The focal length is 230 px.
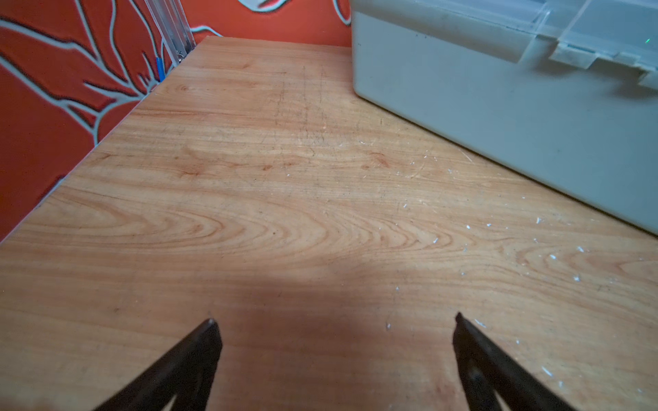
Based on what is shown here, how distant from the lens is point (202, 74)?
335 millimetres

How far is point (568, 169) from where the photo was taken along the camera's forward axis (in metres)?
0.192

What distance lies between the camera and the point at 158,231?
0.186 m

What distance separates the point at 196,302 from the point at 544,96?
286mm

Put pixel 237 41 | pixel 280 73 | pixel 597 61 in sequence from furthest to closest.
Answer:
pixel 237 41 > pixel 280 73 > pixel 597 61

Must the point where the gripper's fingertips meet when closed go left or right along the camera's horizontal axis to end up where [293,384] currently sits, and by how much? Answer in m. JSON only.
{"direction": "left", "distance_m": 0.023}

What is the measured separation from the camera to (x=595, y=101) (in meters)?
0.156

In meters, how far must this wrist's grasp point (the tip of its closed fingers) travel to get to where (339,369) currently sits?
0.060

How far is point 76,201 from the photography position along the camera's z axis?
0.660 ft

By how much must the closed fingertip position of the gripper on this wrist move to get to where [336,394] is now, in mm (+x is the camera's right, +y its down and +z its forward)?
(2, 52, 34)

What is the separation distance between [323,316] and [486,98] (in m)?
0.211

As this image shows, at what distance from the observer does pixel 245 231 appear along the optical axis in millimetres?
187

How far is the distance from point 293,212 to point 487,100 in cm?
18.9

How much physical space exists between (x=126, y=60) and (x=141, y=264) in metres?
0.296

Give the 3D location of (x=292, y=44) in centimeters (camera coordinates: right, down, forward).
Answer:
(-7.1, -25.2, 40.0)

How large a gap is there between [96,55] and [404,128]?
37.5 cm

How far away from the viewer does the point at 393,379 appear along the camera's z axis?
0.134m

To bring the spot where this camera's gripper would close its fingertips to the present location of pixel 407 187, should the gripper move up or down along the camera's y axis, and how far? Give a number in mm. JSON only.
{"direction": "up", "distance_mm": 61}

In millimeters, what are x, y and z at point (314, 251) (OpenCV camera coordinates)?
(-14, 38, 178)

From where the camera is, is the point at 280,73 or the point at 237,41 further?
the point at 237,41

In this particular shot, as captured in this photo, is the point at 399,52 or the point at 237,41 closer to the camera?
the point at 399,52

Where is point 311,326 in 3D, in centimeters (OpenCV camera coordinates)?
(-1.4, 7.7, 14.9)

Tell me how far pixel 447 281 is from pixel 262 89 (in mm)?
299

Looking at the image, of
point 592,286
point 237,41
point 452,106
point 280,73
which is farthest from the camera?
point 237,41

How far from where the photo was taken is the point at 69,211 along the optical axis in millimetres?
195

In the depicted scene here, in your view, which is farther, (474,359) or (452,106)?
(452,106)

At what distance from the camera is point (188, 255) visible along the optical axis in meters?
0.175
